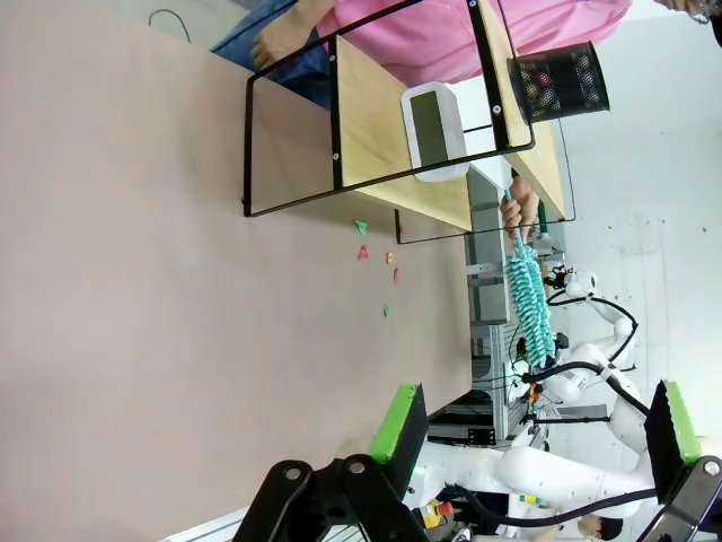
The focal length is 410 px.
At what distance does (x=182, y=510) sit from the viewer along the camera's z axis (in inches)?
16.31

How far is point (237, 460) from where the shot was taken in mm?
514

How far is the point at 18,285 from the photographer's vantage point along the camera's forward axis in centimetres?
27.2

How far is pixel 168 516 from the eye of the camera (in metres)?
0.394

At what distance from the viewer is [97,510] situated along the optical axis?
30.7 cm

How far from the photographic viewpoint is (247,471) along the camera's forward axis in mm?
527

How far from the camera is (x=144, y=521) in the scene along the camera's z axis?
36.0 cm

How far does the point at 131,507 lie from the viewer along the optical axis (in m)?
0.349

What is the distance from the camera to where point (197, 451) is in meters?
0.455
